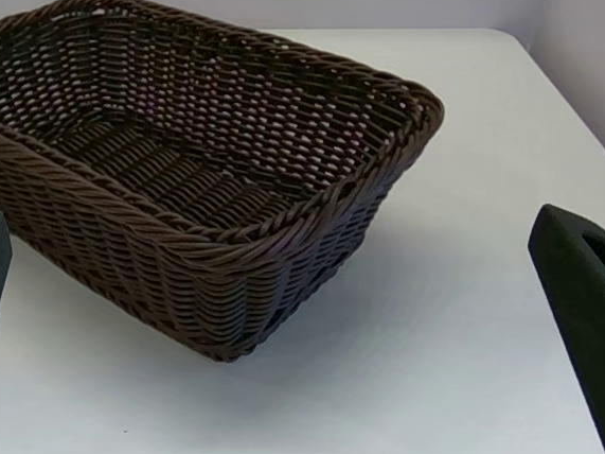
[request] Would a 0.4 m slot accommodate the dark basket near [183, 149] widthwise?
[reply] Yes.
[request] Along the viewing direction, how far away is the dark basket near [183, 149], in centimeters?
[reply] 51.1 cm.
